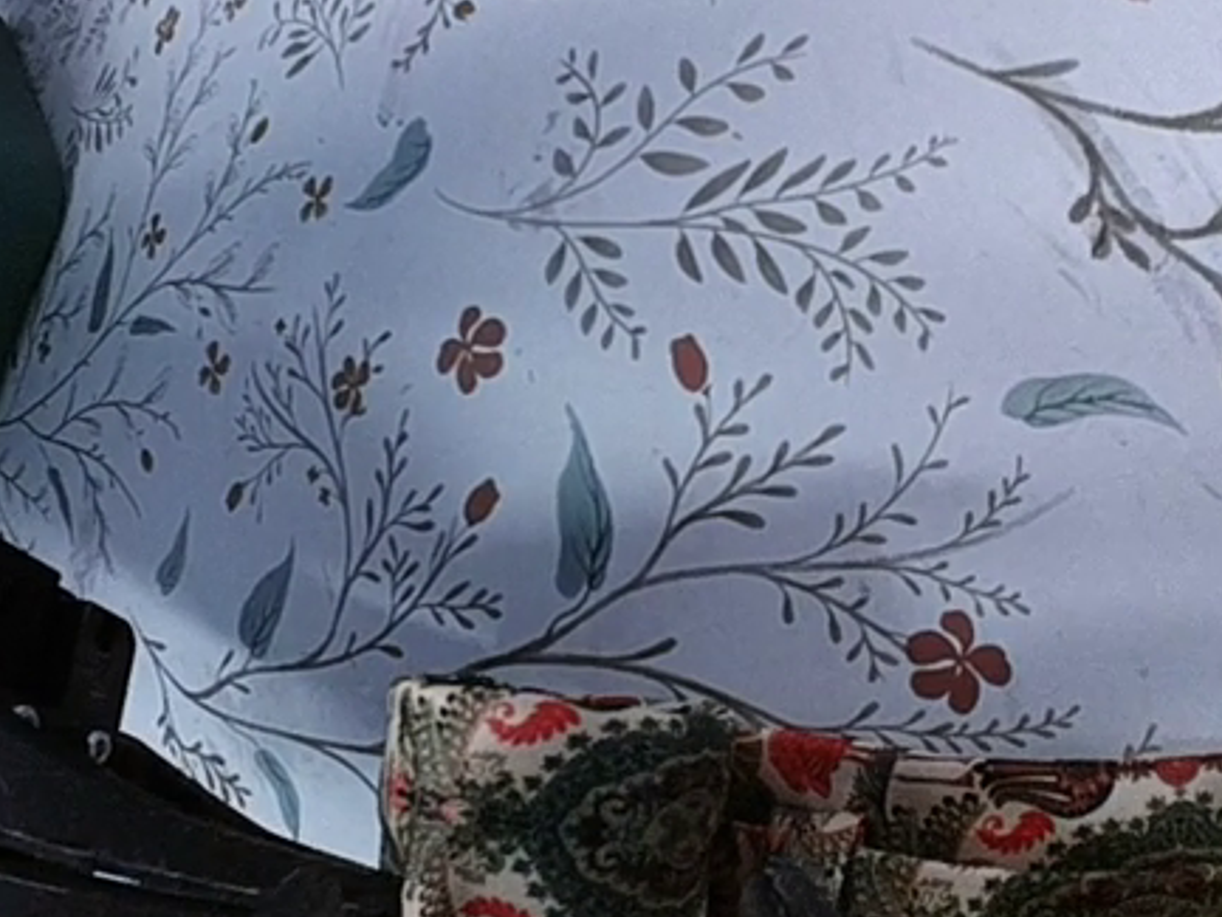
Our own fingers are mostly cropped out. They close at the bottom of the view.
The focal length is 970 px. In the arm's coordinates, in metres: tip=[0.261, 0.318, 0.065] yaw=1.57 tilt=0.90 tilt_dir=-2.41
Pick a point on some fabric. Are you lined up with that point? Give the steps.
Fabric: at (771, 232)
Where the gripper would land if it went straight down: (556, 903)
Offset right in the picture ≈ 0.006 m
Offset up in the picture ≈ 0.088 m
Picture right, in the arm's axes = (cos(yaw), sin(yaw)) = (cos(1.57), sin(1.57)) = (0.001, 1.000)
Picture up, in the arm's axes = (-sin(yaw), cos(yaw)) = (-1.000, 0.001)
Move = offset right × picture right + offset up × picture up = 0.006 × (0.001, 1.000) + 0.088 × (-1.000, 0.001) = (-0.088, 0.006) m
New position = tip + move = (0.261, 0.318) + (-0.088, 0.006) = (0.173, 0.324) m
Distance to move = √((-0.088)² + 0.006²) = 0.088 m
Lined up (within 0.02 m)? 0.088 ≥ 0.02, so no
